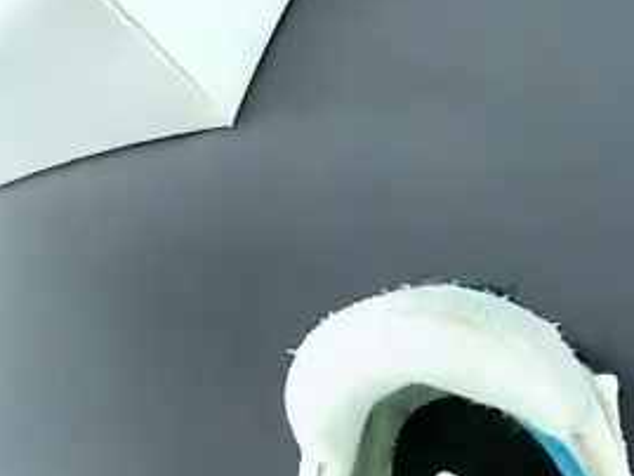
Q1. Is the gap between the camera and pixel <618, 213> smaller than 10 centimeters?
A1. No

